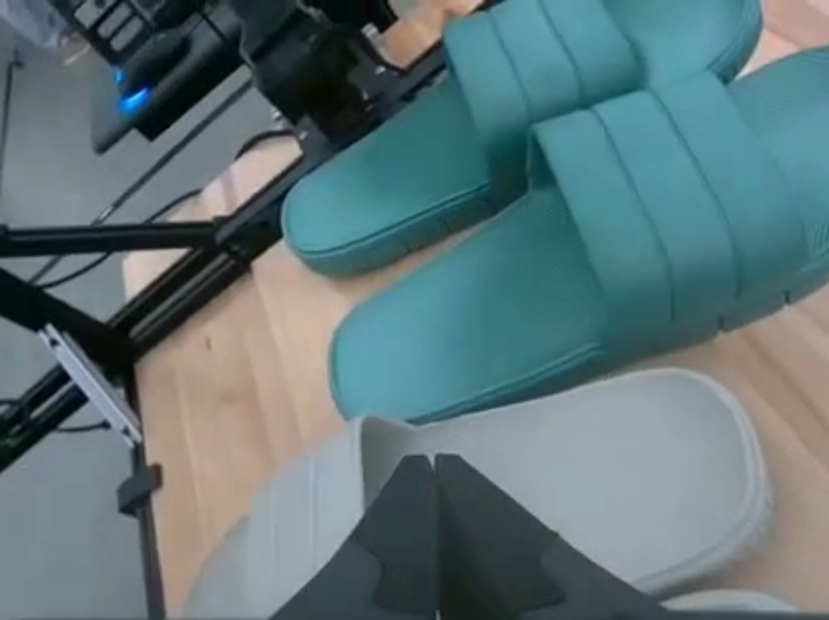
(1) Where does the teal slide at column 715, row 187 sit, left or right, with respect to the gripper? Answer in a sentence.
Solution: In this image, the teal slide at column 715, row 187 sits on the gripper's right.
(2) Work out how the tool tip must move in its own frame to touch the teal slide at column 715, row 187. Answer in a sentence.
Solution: The hand-frame displacement from the fingertips to the teal slide at column 715, row 187 is 0.111 m to the right, 0.034 m up and 0.143 m forward.
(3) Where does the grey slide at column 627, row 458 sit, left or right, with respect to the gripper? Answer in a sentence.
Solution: In this image, the grey slide at column 627, row 458 sits on the gripper's right.
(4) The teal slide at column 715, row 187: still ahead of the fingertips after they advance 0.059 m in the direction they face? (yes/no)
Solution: Yes.
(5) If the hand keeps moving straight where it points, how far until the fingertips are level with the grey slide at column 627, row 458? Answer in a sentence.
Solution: Looking down the gripper's axis, the fingertips are behind the grey slide at column 627, row 458 by 0.118 m.
